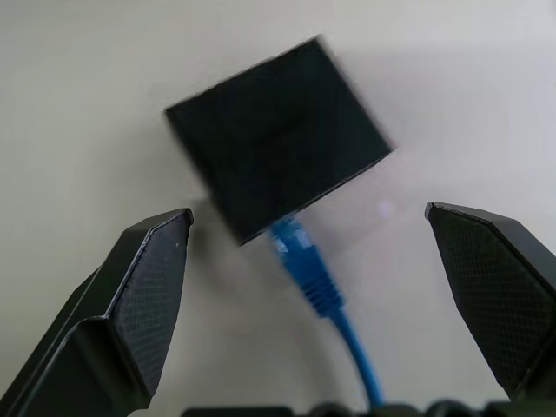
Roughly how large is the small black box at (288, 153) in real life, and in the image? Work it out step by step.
Physical size ≈ 4.6 cm
Edge pixels: (240, 74), (316, 199)
Size in pixels = √((316 − 240)² + (199 − 74)²) = 146 px
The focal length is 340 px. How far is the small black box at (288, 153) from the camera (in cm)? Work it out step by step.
Distance from the camera = focal length × physical size ÷ size in pixels = 340 × 4.6 ÷ 146 = 10.7 cm
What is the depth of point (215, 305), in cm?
10.0
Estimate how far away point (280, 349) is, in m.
0.100
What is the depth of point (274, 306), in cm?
10.3
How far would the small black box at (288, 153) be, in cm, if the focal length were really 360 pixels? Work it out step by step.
Distance from the camera = focal length × physical size ÷ size in pixels = 360 × 4.6 ÷ 146 = 11.3 cm
